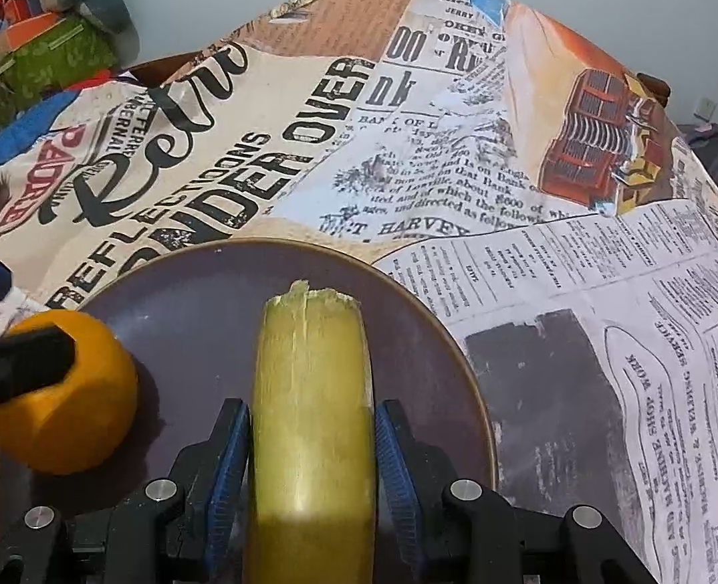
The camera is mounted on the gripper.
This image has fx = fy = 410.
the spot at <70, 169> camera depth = 27.3 centimetres
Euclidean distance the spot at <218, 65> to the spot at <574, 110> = 32.4 centimetres
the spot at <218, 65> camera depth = 34.2 centimetres
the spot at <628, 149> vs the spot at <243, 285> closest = The spot at <243, 285>
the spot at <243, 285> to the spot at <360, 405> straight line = 7.7 centimetres
